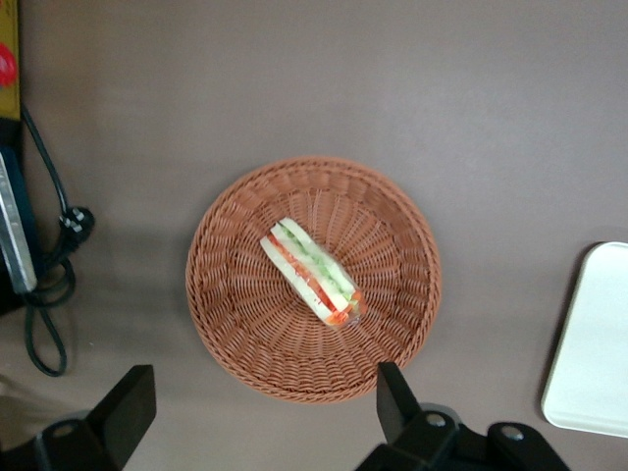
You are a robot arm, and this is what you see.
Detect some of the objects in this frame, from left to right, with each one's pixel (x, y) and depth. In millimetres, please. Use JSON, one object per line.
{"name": "brown wicker basket", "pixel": [244, 312], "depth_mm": 486}
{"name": "wrapped sandwich", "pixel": [320, 281], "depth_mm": 385}
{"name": "white plastic tray", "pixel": [587, 387], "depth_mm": 524}

